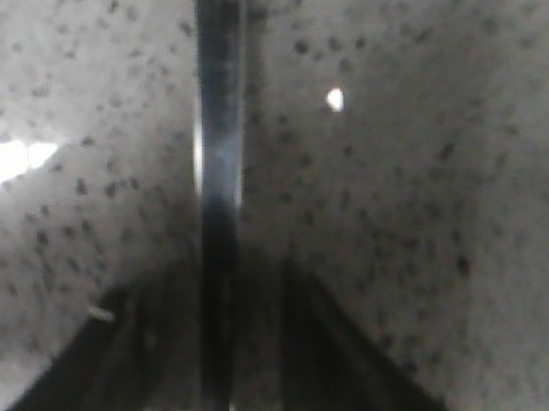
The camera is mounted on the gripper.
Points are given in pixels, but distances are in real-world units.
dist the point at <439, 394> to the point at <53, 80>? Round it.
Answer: ~4 in
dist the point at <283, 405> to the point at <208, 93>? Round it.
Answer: ~2 in
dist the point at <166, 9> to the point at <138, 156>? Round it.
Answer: ~1 in
